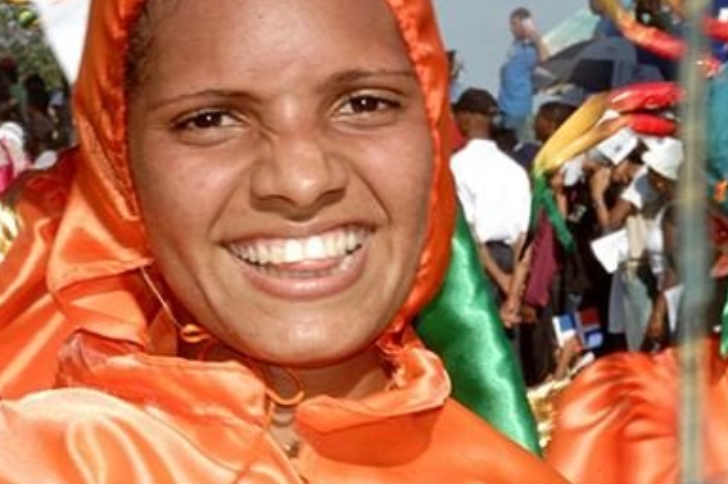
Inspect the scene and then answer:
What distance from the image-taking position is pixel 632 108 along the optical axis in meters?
4.33

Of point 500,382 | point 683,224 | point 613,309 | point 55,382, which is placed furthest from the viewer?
point 613,309

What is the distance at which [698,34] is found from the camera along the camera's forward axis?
2292 millimetres

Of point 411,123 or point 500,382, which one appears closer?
point 411,123

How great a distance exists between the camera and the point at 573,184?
1226 centimetres

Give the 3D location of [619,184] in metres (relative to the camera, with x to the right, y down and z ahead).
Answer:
(1.17, -0.26, 11.72)

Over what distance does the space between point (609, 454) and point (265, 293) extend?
59.8 inches

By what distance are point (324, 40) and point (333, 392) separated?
400mm

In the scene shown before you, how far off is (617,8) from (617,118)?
0.79 ft

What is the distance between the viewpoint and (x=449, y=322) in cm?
351

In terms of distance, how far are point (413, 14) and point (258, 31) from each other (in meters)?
0.22

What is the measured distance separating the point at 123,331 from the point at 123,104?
24 cm

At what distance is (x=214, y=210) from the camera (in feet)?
8.50

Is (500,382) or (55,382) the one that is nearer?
(55,382)

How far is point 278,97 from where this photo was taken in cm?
256

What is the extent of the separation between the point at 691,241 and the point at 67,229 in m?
0.82

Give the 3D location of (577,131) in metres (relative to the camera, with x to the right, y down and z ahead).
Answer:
(0.36, -0.18, 4.26)

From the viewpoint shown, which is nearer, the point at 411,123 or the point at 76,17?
the point at 411,123

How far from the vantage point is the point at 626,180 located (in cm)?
1166

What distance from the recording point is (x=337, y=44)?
102 inches

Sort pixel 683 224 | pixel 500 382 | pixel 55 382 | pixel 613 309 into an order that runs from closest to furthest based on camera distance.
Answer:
1. pixel 683 224
2. pixel 55 382
3. pixel 500 382
4. pixel 613 309

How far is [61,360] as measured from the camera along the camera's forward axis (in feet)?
9.19

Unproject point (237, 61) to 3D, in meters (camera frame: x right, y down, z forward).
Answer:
(-0.13, -0.18, 2.57)
